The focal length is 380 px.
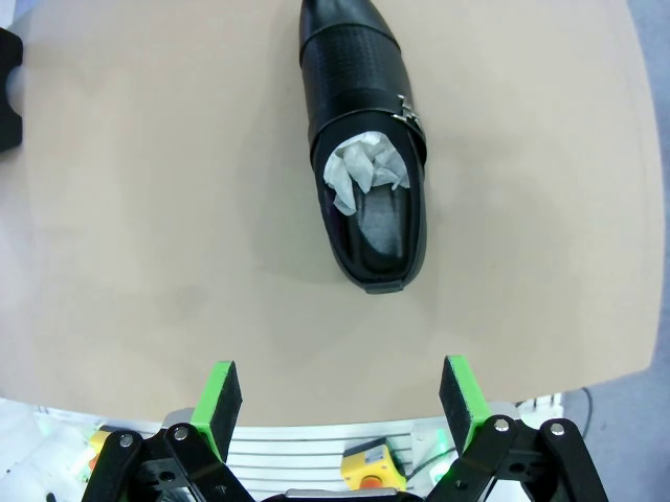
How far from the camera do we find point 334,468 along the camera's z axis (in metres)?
0.554

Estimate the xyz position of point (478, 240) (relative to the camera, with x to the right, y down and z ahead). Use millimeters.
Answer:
(131, -17, 330)

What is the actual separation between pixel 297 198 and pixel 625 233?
0.333 meters

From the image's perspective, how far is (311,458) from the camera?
21.86 inches

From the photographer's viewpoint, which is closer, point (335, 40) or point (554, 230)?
point (335, 40)

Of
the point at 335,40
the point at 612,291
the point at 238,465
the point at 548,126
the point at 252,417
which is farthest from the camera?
the point at 238,465

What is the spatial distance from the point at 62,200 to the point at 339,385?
0.386 m

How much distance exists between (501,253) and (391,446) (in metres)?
0.360

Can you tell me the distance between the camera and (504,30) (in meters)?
0.286

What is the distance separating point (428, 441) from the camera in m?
0.511

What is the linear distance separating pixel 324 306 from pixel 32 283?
40.2 cm

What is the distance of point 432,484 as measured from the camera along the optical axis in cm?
51.1

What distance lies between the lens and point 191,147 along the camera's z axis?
1.122ft

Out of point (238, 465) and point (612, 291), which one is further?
point (238, 465)

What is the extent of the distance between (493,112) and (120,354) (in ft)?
1.575

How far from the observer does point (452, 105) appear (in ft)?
1.011

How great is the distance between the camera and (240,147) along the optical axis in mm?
337

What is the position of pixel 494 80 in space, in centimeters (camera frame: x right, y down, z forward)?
(14.5, -16.2, 29.8)

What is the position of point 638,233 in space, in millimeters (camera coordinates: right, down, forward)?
(315, -26, 306)

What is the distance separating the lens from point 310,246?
0.348m

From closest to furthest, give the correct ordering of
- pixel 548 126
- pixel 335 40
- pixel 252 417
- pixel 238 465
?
pixel 335 40, pixel 548 126, pixel 252 417, pixel 238 465

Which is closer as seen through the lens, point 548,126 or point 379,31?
point 379,31

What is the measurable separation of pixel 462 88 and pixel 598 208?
0.581 feet
